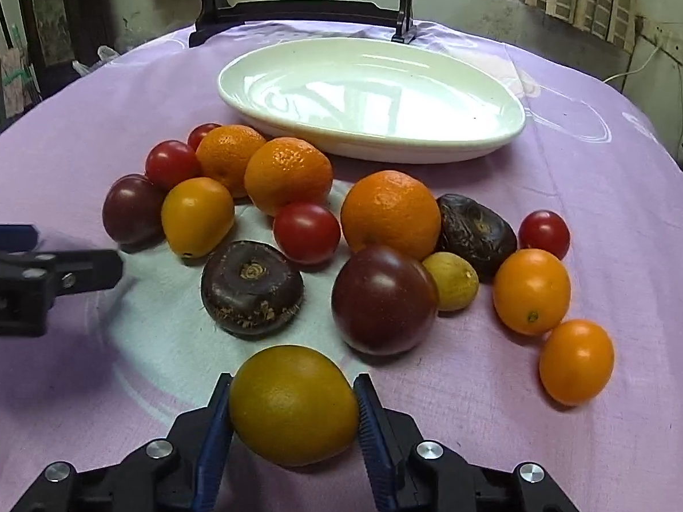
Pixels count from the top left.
- Ignore everything else; how wide is the yellow-green fruit?
- The yellow-green fruit: about 0.037 m.
- What's the z-distance of the empty white oval dish from the camera?
- About 0.276 m from the camera.
